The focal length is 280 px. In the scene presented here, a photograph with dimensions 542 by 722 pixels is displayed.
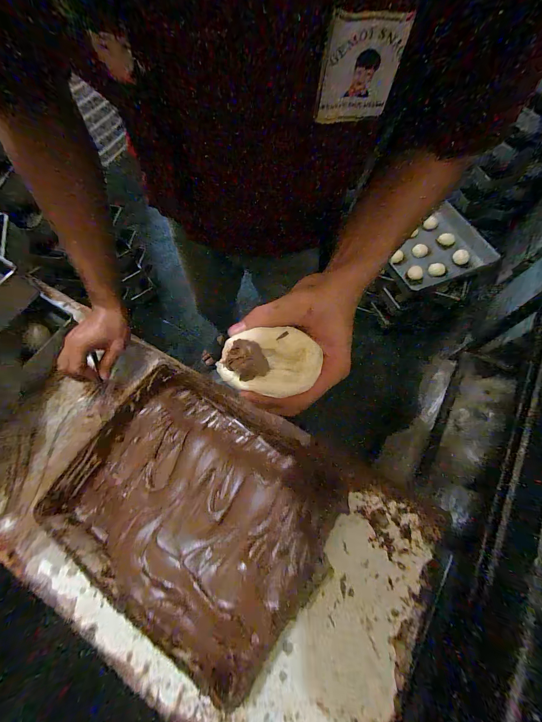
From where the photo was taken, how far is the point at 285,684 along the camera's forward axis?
35.1cm

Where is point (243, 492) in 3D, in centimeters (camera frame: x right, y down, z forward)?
(-4.2, 19.7, 41.8)

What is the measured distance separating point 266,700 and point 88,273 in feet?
2.06

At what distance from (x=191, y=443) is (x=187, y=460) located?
27mm

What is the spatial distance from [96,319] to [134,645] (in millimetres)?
463

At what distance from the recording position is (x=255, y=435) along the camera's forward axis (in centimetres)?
47.7

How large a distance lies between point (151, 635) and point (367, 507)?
325mm

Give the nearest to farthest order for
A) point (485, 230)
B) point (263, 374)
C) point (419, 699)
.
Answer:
1. point (263, 374)
2. point (485, 230)
3. point (419, 699)

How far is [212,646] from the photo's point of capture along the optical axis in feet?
1.08

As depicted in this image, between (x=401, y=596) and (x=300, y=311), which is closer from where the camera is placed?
(x=300, y=311)

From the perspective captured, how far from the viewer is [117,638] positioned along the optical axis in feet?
1.23

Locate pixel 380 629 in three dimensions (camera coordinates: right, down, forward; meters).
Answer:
(0.143, 0.353, 0.368)

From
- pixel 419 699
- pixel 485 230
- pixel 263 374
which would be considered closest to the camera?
pixel 263 374

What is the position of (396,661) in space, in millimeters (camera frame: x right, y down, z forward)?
(158, 378, 352)

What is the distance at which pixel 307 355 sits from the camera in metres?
0.21

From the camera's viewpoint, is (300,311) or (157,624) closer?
(300,311)

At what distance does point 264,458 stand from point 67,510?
12.10 inches

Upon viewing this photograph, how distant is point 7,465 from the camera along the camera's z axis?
480 millimetres

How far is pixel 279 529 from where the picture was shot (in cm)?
39.5

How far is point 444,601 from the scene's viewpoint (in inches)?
14.34

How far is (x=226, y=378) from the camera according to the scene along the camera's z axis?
0.22 metres

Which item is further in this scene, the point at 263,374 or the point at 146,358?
the point at 146,358

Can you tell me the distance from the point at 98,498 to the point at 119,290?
0.34 m
